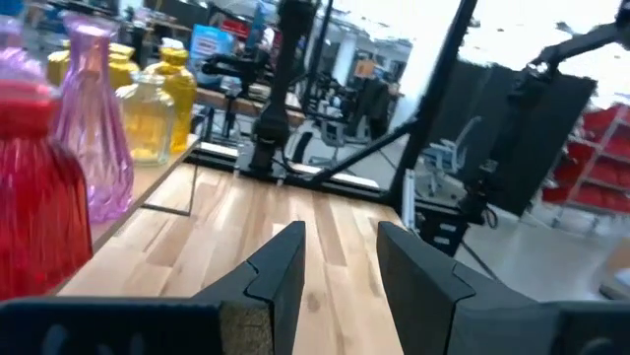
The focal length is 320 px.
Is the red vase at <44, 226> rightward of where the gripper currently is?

no

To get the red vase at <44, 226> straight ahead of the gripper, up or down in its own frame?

down

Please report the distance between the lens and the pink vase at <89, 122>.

22.7 cm

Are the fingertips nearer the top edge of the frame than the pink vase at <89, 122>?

no

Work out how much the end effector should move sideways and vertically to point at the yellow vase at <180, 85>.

18.0 cm to the left, 3.2 cm up

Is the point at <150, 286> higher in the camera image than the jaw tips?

no

